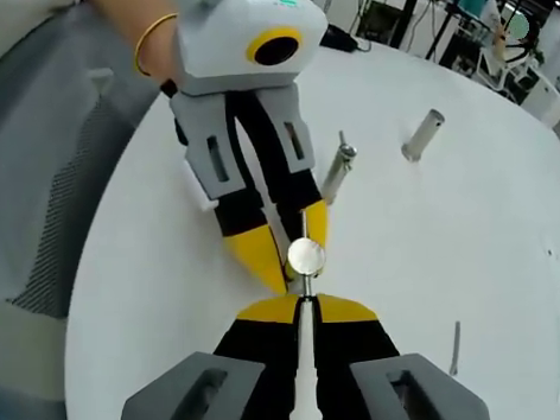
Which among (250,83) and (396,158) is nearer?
(250,83)

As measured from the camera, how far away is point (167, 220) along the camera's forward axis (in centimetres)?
19.3

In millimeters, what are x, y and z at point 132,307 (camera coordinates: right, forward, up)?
(-110, 155, -75)

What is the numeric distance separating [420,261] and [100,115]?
0.361 m

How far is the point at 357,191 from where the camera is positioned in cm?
22.8

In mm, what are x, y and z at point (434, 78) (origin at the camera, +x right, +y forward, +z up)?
(315, 393, 264)

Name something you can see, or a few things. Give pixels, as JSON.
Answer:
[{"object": "thin cotter pin", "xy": [306, 292]}]

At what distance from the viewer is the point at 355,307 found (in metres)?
0.098

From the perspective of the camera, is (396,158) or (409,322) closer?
(409,322)

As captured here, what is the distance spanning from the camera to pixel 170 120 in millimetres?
247

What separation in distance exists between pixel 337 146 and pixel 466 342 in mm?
241

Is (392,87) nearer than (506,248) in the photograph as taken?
No

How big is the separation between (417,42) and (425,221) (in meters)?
1.990

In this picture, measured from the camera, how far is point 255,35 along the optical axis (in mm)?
87

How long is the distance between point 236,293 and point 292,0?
0.181 metres

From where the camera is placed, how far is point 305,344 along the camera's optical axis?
0.159 m

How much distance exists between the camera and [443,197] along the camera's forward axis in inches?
9.37

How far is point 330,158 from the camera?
0.244m
